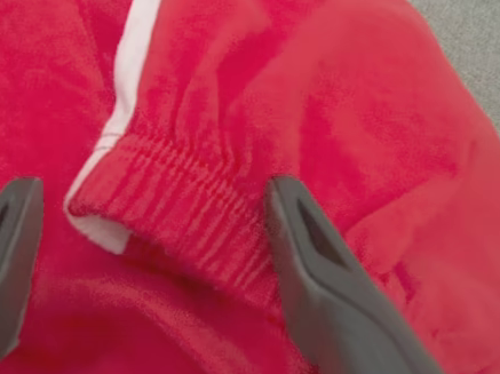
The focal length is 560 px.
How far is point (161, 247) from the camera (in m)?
0.107
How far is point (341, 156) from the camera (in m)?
0.124
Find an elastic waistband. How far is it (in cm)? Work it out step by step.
Location: (183, 209)
Endpoints: (175, 260), (221, 170)
Apparent size = sqrt((221 - 175)^2 + (260 - 170)^2) = 101 px
Real size ≈ 2.1 cm
Depth = focal length * real size / apparent size = 560 * 2.1 / 101 = 11.6 cm
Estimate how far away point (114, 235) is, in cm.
10.9
